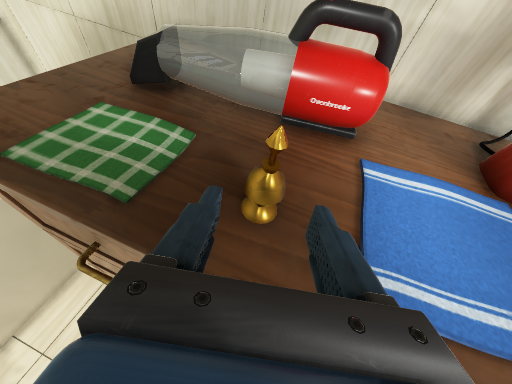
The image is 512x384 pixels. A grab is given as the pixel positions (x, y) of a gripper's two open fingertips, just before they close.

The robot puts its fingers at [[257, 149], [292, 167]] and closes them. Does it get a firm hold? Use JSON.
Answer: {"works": true}

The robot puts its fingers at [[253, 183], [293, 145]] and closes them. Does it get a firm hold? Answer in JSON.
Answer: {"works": true}

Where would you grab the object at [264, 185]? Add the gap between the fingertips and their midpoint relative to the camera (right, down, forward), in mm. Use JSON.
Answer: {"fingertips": [[235, 146], [310, 175]], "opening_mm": 64, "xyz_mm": [13, -25, 165]}

